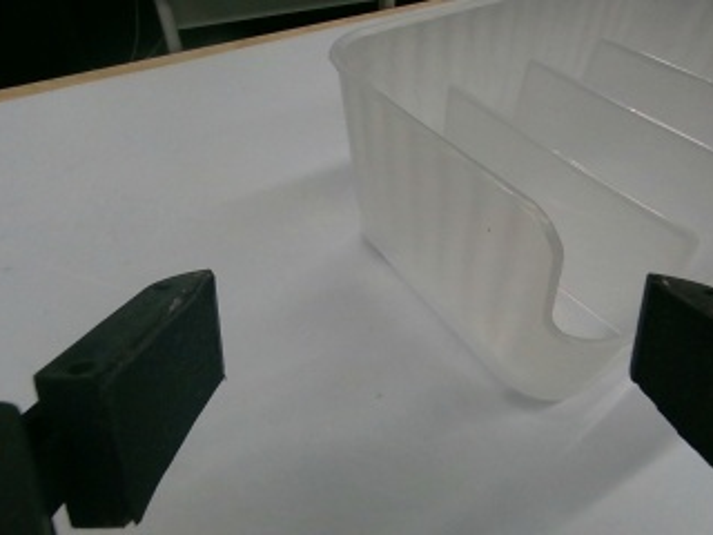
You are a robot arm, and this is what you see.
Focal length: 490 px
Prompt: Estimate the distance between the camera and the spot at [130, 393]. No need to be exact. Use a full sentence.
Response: Looking through the camera, the spot at [130, 393] is about 7 cm away.

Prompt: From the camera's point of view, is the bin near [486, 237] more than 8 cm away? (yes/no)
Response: yes

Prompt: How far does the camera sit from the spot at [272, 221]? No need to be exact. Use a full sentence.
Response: From where the picture was taken, the spot at [272, 221] is about 26 cm away.

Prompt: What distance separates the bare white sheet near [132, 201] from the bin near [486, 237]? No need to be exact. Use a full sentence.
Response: distance from the bare white sheet near [132, 201] to the bin near [486, 237] is roughly 20 cm

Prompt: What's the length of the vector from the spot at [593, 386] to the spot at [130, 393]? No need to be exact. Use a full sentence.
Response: The spot at [130, 393] lies at a distance from the spot at [593, 386] of about 17 cm.

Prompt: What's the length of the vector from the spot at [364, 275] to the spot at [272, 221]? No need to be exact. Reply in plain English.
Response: Straight-line distance, the spot at [364, 275] to the spot at [272, 221]: 6 cm.

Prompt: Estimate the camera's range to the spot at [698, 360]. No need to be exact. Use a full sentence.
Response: The estimated depth of the spot at [698, 360] from the camera is 8 cm.

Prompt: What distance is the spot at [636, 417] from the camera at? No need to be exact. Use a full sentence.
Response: From the lens, the spot at [636, 417] is about 18 cm away.

